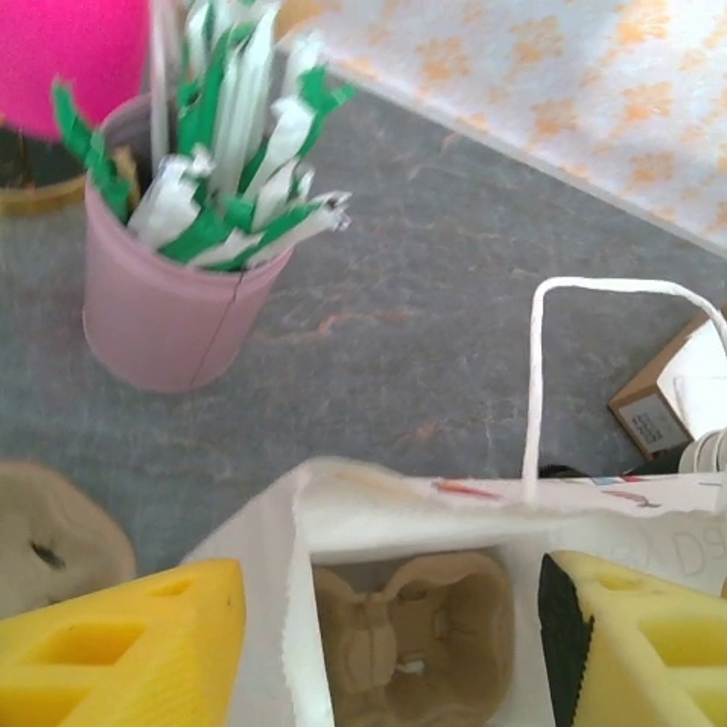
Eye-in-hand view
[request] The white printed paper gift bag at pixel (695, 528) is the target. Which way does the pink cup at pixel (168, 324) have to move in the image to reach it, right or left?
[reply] Right.
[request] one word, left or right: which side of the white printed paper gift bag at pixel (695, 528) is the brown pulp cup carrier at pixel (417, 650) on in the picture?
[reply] Left.
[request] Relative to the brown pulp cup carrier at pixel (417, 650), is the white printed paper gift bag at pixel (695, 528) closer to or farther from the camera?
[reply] Closer.
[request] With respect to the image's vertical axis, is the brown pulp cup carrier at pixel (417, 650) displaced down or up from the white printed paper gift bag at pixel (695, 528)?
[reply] Down.
